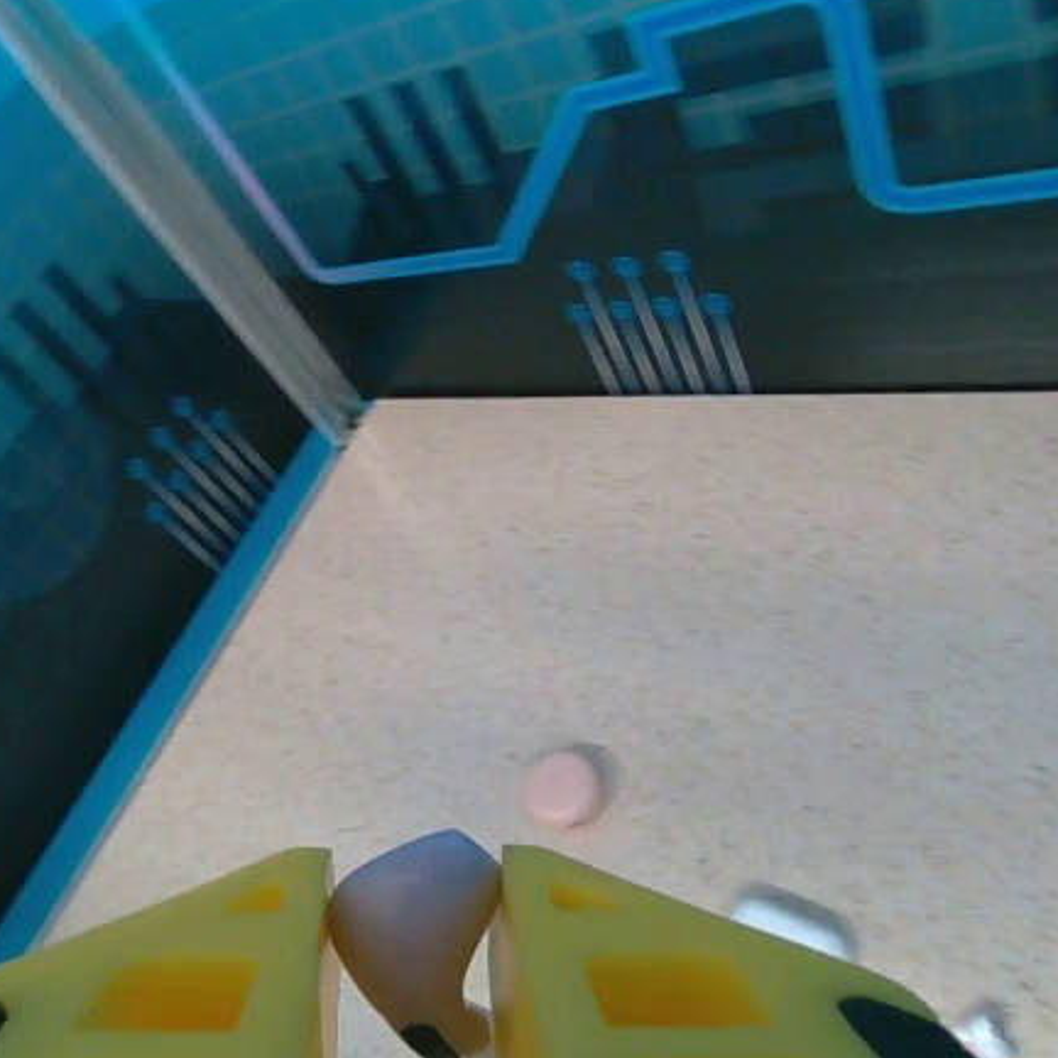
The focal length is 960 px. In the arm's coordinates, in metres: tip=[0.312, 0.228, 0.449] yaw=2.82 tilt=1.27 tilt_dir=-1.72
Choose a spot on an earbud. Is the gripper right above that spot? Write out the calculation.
Earbud: pixel (410, 917)
Spot straight below the gripper: (414, 897)
Gap right in the image: about 0.003 m
Gap up in the image: about -0.005 m
Image right, in the arm's axes = (cos(yaw), sin(yaw)) = (cos(2.82), sin(2.82)) = (-0.949, 0.316)
Image up, in the arm's axes = (-sin(yaw), cos(yaw)) = (-0.316, -0.949)
Move = gap right * image right + gap up * image up = 0.003 * (-0.949, 0.316) + (-0.005) * (-0.316, -0.949) = (-0.001, 0.006) m
Target = tip + move = (0.312, 0.228) + (-0.001, 0.006) = (0.311, 0.234) m
Length of the move = sqrt((-0.001)^2 + 0.006^2) = 0.006 m
Lined up (within 0.02 m)? 0.006 < 0.02, so yes
